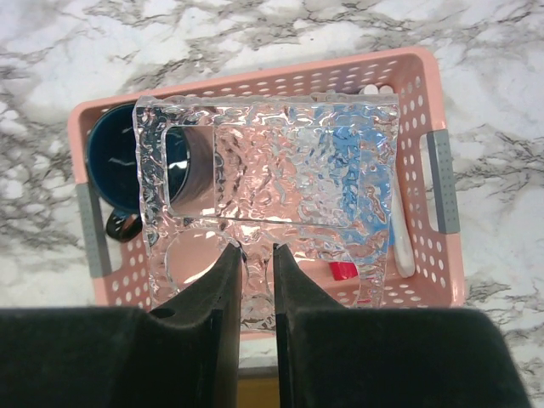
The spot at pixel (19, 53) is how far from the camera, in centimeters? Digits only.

35.7

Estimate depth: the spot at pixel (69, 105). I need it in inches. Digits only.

14.0

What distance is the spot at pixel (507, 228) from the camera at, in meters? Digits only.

0.330

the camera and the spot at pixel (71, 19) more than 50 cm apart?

no

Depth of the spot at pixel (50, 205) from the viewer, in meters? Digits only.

0.363

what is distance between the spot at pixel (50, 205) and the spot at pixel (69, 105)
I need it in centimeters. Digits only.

11.1

